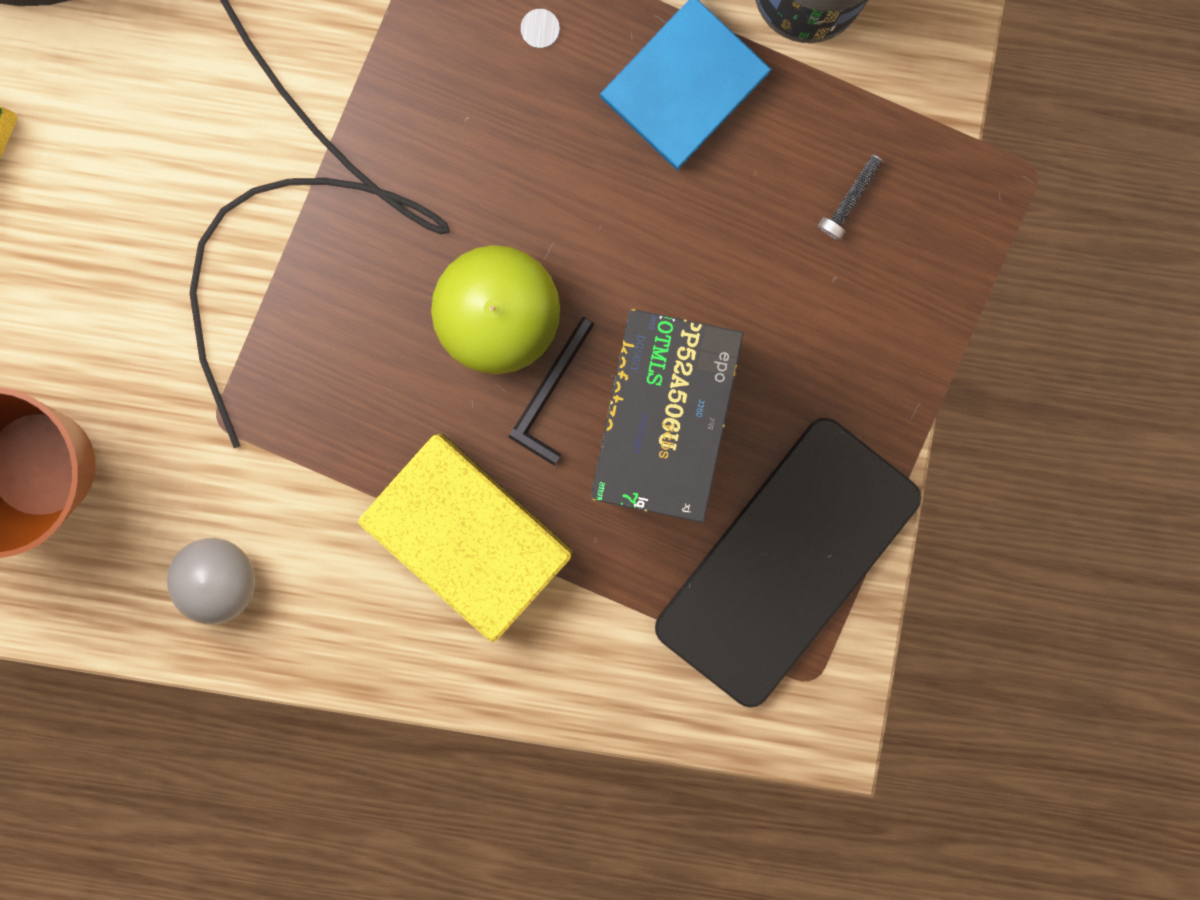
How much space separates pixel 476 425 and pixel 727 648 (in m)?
0.190

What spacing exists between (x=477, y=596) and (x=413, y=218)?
0.216 m

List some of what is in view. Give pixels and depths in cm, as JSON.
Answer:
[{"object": "box", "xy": [685, 83], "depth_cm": 127.2}, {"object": "hex key", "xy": [546, 392], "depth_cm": 129.2}]

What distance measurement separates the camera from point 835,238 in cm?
128.8

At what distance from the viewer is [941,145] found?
129.3 cm

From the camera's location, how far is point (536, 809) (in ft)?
6.612

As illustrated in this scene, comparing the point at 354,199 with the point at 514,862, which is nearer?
the point at 354,199

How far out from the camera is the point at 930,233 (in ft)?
4.247

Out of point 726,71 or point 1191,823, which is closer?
point 726,71

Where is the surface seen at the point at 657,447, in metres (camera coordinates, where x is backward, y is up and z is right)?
(-1.158, 0.001, 0.029)

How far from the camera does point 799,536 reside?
1293 mm

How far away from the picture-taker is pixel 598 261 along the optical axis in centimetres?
129.6

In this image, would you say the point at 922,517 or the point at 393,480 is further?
the point at 922,517

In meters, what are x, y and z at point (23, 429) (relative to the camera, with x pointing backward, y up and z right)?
(-1.298, 0.012, -0.326)

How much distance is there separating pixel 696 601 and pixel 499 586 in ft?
0.373

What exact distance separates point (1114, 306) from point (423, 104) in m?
0.894

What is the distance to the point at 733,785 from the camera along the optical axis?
2.014 m

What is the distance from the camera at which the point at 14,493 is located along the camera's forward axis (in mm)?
1299
